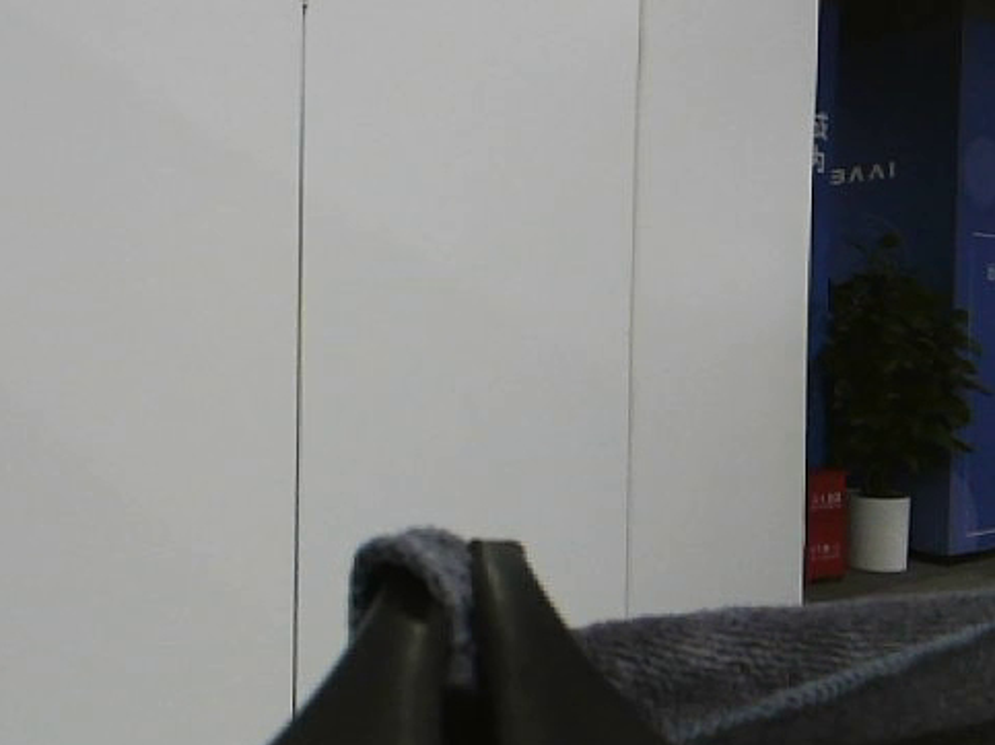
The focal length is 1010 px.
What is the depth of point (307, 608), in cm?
95.7
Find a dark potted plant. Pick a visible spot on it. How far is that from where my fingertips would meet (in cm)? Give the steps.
Where the fingertips would meet: pixel (451, 613), depth ~ 12.1 cm
Dark potted plant: pixel (901, 350), depth ~ 574.2 cm
Ahead = object depth - fingertip depth = 574.2 - 12.1 = 562.1 cm
Right of the fingertips ~ 252.6 cm
Down from the fingertips ~ -1.3 cm
Straight-line distance = sqrt(ahead**2 + right**2 + down**2) = sqrt(562.1**2 + 252.6**2 + (-1.3)**2) = 616.3 cm
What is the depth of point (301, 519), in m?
0.952
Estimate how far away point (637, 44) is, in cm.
124.3
